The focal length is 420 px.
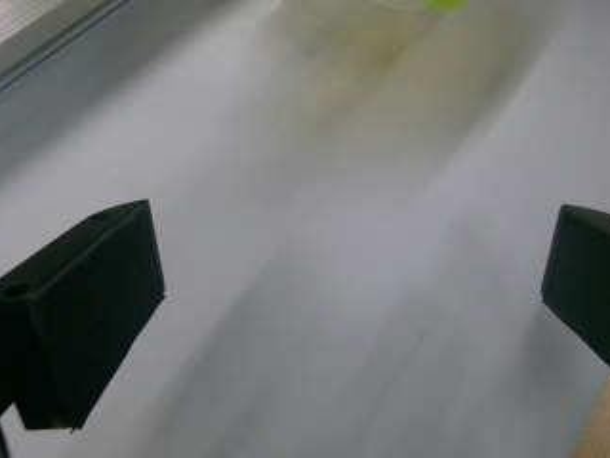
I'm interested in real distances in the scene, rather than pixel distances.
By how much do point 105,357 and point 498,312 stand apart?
0.100 m

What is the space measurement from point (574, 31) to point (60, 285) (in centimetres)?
20.1

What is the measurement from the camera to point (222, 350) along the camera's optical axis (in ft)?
0.394

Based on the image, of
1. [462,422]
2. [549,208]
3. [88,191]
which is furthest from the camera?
[88,191]

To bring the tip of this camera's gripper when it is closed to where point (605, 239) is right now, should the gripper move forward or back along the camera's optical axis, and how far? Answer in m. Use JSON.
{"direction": "back", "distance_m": 0.039}

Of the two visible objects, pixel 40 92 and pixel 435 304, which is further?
pixel 40 92

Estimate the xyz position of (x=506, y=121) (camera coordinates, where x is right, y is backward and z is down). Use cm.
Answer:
(7.4, -14.8, -3.9)

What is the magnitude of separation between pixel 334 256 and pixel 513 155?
73 mm

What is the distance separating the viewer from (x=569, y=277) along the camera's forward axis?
82 mm

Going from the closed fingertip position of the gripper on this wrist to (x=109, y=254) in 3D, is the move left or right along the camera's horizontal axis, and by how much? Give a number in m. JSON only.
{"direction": "left", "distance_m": 0.049}

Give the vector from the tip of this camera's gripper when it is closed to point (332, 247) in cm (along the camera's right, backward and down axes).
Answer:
(-0.6, -2.1, 0.4)

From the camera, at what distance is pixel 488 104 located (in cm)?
15.2

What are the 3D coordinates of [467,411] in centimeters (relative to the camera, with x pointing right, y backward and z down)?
(4.3, -10.6, 4.8)

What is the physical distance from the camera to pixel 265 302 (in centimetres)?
12.5

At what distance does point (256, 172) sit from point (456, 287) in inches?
3.05

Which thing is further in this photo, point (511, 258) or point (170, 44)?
point (170, 44)

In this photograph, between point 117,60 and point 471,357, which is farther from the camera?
point 117,60

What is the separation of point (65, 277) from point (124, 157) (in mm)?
103

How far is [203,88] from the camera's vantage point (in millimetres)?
170

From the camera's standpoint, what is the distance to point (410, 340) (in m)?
0.116

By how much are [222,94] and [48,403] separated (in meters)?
0.132

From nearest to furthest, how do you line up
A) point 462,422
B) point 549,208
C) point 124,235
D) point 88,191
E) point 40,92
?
point 124,235 < point 462,422 < point 549,208 < point 88,191 < point 40,92

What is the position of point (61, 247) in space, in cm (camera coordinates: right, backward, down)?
(-4.2, -7.3, 0.3)

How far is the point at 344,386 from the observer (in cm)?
11.2

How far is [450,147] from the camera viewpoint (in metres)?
0.145

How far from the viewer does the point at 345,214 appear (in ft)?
0.449

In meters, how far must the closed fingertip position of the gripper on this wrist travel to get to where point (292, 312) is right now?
0.032
